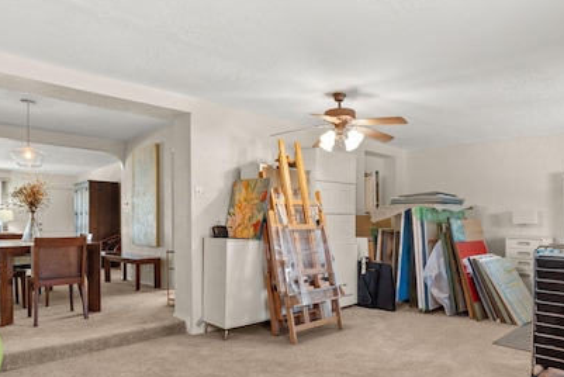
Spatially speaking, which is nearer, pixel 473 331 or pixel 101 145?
pixel 473 331

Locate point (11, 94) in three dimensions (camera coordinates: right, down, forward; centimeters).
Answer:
(-289, -98, 489)

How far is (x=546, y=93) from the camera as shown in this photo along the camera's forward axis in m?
4.01

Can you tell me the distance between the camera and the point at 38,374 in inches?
126

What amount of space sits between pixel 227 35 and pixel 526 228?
16.8 feet

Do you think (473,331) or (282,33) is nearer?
(282,33)

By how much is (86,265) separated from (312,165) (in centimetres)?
276

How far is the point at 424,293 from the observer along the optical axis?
16.9ft

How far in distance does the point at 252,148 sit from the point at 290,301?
1872 millimetres

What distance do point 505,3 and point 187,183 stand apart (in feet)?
10.5

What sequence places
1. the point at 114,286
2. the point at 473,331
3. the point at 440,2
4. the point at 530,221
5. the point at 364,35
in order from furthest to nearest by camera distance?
the point at 114,286 → the point at 530,221 → the point at 473,331 → the point at 364,35 → the point at 440,2

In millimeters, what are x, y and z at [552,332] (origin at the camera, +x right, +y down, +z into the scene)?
(1967, 1049, 2878)

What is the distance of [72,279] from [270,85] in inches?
111

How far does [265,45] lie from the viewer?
3149 millimetres

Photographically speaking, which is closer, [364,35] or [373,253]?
[364,35]

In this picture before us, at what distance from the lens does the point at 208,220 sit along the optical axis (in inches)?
180

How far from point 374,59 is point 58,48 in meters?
2.33

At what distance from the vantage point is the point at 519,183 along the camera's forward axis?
19.6 ft

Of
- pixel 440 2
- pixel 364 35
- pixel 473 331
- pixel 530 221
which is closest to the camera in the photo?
pixel 440 2

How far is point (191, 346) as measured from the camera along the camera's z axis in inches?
152

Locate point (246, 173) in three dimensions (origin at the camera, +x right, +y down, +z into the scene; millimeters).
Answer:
(-382, -152, 4832)

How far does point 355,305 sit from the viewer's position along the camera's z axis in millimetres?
5499

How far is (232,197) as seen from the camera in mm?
4762
